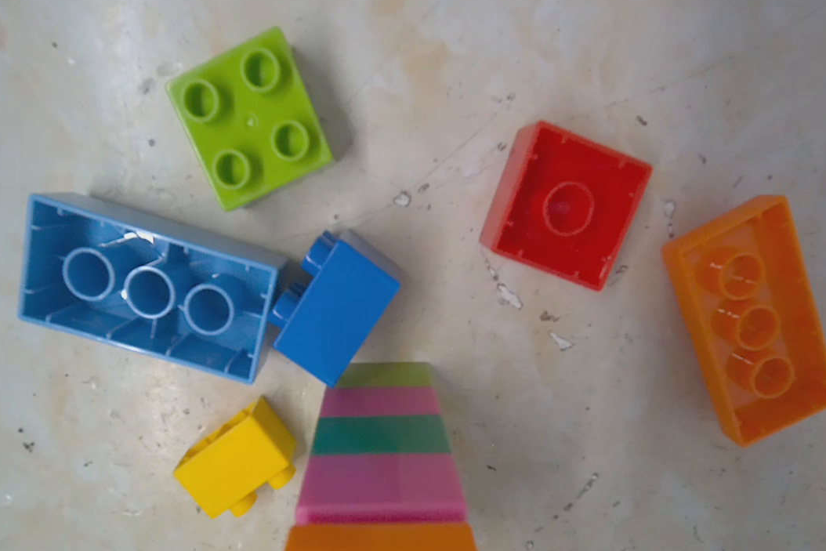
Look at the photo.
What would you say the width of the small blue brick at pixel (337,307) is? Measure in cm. Best guess: 1.9 centimeters.
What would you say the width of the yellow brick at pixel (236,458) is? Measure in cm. Best guess: 2.1 centimeters.
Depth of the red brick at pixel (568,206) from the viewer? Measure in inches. Somewhere near 5.5 inches.
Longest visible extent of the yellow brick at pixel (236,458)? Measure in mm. Somewhere around 35 millimeters.
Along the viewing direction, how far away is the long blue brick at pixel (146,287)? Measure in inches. 5.7 inches from the camera.
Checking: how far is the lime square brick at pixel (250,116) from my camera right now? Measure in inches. I'd estimate 5.2 inches.
